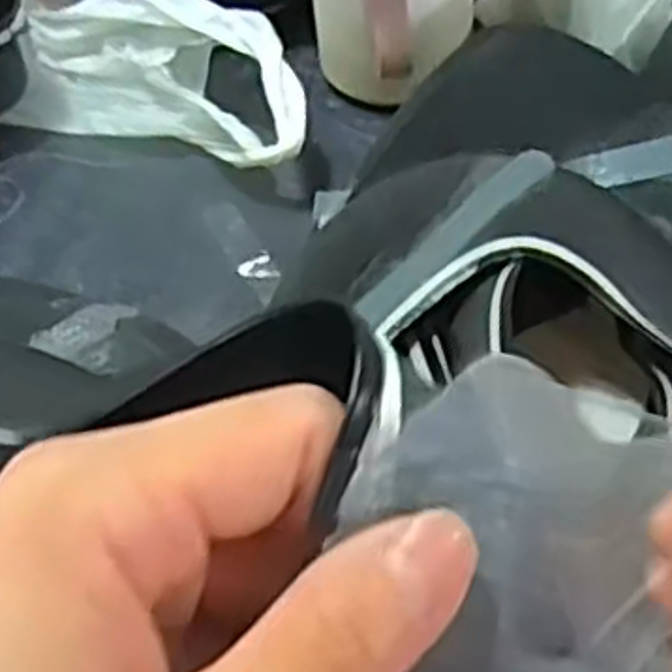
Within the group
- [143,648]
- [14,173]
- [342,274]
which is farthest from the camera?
[14,173]

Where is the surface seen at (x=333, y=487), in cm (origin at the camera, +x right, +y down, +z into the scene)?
(0.0, 2.4, 18.3)

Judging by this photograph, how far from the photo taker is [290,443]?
0.597ft

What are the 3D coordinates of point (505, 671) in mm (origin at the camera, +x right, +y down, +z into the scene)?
(27, 53, 185)

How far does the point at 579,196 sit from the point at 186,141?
0.21 metres

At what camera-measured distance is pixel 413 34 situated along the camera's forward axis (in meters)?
0.53

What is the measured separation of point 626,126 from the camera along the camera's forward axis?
1.490ft

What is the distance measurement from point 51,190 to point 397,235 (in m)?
0.20

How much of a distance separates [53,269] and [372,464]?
36.4 centimetres

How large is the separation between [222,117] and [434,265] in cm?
17.2

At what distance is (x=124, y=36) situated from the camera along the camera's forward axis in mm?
576

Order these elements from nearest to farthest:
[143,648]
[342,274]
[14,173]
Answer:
[143,648] → [342,274] → [14,173]

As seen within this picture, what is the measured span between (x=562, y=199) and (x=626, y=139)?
0.05m

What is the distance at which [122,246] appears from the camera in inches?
20.74

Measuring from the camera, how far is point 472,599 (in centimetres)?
18.6

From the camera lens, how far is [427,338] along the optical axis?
16.13 inches

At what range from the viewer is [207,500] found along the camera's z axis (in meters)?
0.18

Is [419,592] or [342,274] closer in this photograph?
[419,592]

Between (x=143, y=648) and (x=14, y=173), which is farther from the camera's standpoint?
(x=14, y=173)

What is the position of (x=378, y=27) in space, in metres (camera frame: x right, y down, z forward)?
(0.020, -0.144, 0.523)

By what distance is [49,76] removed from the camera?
58.4cm

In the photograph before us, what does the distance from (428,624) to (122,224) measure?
15.23 inches
